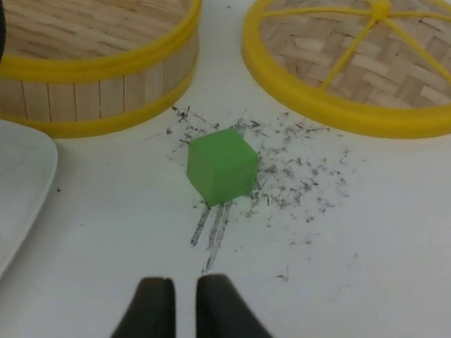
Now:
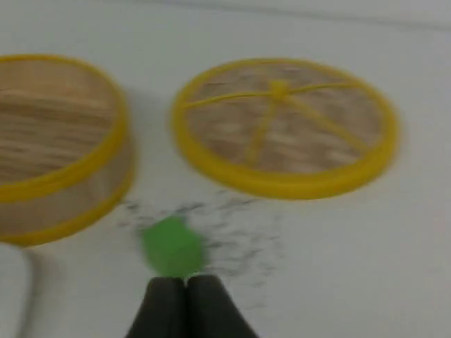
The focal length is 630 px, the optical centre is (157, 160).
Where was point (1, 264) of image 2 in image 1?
[25, 151]
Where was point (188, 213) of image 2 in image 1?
[245, 131]
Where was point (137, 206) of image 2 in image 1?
[188, 114]
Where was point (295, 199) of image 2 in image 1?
[373, 137]
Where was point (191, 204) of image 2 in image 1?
[249, 121]
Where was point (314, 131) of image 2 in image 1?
[410, 63]
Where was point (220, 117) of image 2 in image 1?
[300, 31]
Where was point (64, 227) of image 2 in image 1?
[102, 123]
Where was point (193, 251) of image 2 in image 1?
[243, 173]
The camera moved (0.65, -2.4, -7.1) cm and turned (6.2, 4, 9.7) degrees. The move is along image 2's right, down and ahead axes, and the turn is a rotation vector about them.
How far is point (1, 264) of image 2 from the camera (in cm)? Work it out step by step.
Same point in image 1: (25, 151)
Lens distortion: small
With the camera's turn undone = (25, 151) rotated by (-6.2, -4, -9.7) degrees = (-16, 246)
Disparity in y = 246 - 264 = -18 px
Pixels from centre = 246 - 160 = 86 px
Depth = (focal length * move down - pixels from centre * move ahead) / disparity = (630 * (-2.4) - 86 * (-7.1)) / (-18) = (-1512 - (-610.6)) / (-18) = -901.4 / (-18) = 50.1 cm
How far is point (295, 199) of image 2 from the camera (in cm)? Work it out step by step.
Same point in image 1: (373, 137)
Lens distortion: small
With the camera's turn undone = (373, 137) rotated by (-6.2, -4, -9.7) degrees = (324, 173)
Disparity in x = 324 - 295 = 29 px
Pixels from centre = 324 - 157 = 167 px
Depth = (focal length * move right - pixels from centre * move ahead) / disparity = (630 * 0.65 - 167 * (-7.1)) / 29 = (409.5 - (-1185.7)) / 29 = 1595.2 / 29 = 55.0 cm
